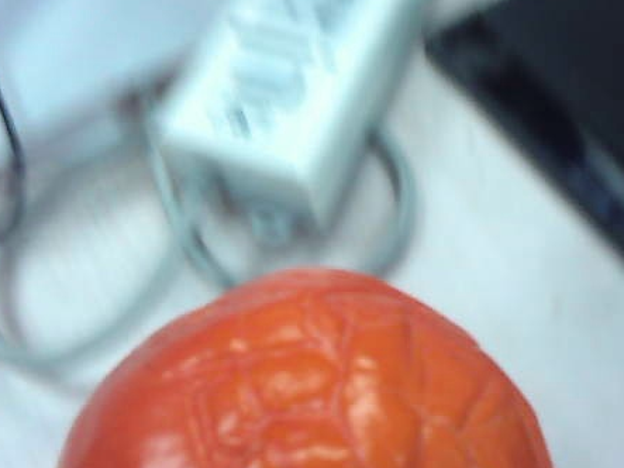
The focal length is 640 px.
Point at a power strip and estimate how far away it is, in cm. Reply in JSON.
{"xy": [272, 110], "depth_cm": 20.7}
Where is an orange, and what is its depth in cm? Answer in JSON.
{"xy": [310, 450], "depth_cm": 7.0}
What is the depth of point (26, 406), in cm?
21.3
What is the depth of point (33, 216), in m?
0.244
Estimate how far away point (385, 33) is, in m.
0.227
